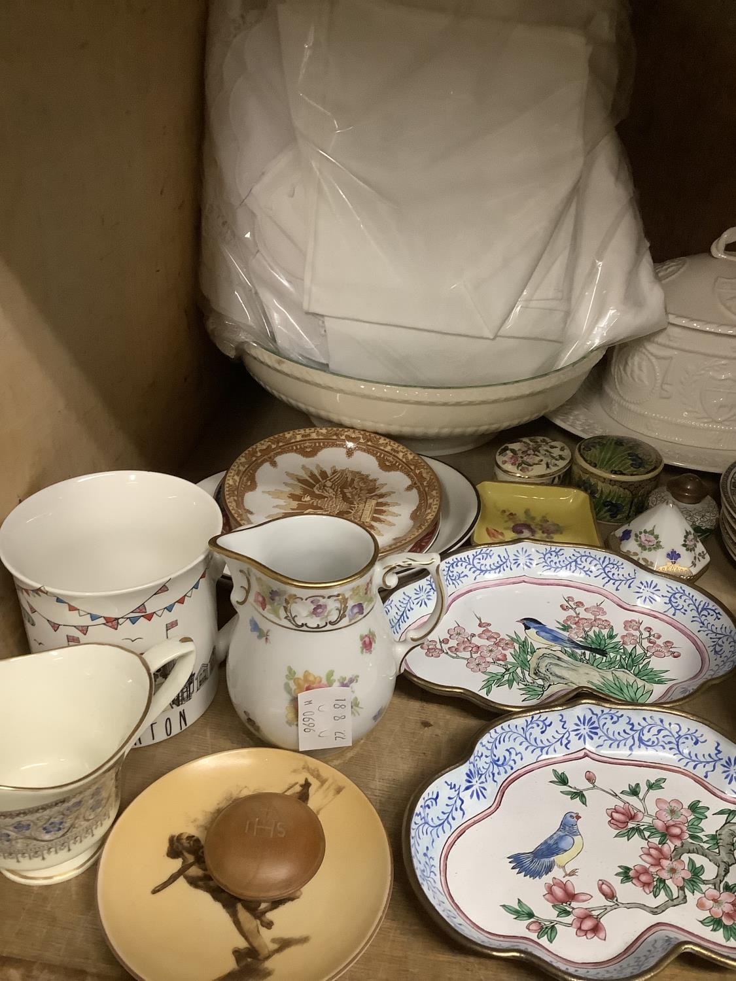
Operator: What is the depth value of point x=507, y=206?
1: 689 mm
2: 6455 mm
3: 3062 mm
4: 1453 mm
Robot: 1: 689 mm
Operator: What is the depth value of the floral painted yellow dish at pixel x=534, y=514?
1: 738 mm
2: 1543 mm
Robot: 1: 738 mm
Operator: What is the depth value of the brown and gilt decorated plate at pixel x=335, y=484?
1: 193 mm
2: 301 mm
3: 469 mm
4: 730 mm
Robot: 4: 730 mm
